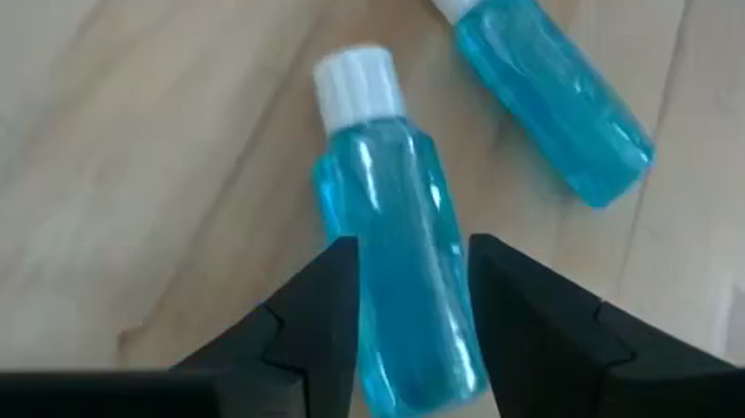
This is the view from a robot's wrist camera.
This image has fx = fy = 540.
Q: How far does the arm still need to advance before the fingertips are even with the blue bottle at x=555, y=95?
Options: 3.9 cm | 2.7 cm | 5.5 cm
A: 5.5 cm
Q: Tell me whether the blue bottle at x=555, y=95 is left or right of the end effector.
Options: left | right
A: right
